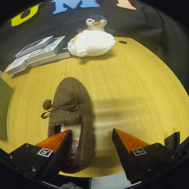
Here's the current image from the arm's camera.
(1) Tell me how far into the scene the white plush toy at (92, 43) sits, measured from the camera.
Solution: Approximately 261 mm
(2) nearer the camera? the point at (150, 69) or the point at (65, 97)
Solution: The point at (65, 97)
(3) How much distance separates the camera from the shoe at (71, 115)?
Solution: Approximately 143 mm
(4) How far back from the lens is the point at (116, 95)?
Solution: Approximately 233 mm
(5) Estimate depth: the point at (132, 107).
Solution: Approximately 211 mm
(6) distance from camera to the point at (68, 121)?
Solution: Approximately 138 mm
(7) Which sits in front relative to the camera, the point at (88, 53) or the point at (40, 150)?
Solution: The point at (40, 150)
